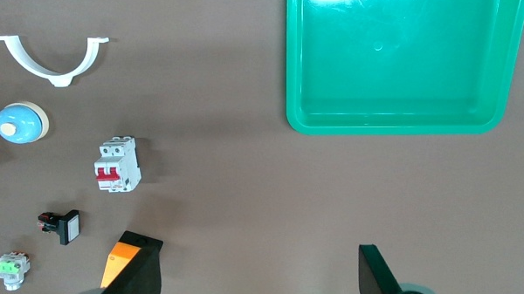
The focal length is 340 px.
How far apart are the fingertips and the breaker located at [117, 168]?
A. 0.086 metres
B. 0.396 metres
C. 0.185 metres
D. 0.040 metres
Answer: B. 0.396 metres
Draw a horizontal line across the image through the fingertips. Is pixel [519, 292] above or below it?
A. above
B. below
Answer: B. below
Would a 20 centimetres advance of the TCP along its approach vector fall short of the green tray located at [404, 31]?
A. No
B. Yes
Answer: B. Yes
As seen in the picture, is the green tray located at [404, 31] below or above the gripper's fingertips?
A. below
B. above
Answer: B. above
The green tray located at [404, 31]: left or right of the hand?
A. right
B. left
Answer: A. right
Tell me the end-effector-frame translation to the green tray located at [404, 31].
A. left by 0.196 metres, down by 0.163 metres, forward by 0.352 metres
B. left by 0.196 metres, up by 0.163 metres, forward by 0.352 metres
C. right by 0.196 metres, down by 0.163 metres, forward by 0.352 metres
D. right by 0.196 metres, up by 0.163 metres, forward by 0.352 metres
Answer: D. right by 0.196 metres, up by 0.163 metres, forward by 0.352 metres
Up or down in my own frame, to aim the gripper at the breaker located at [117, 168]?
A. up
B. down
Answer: B. down
